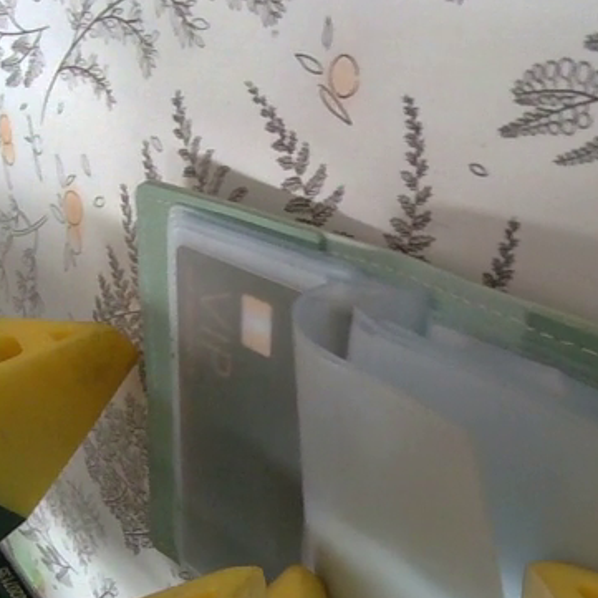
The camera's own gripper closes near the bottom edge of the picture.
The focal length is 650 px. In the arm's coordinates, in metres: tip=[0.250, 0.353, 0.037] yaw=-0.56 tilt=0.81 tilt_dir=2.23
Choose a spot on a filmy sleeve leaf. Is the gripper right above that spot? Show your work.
Filmy sleeve leaf: at (400, 497)
Spot straight below the gripper: (440, 567)
Gap right in the image ≈ -0.007 m
Gap up in the image ≈ 0.011 m
Image right, in the arm's axes = (cos(yaw), sin(yaw)) = (cos(-0.56), sin(-0.56)) = (0.847, -0.531)
Image up, in the arm's axes = (-sin(yaw), cos(yaw)) = (0.531, 0.847)
Move = gap right × image right + gap up × image up = -0.007 × (0.847, -0.531) + 0.011 × (0.531, 0.847) = (0.000, 0.013) m
New position = tip + move = (0.250, 0.353) + (0.000, 0.013) = (0.250, 0.366) m
Length of the move = √(0.000² + 0.013²) = 0.013 m
Lined up (within 0.02 m)? 0.013 < 0.02, so yes
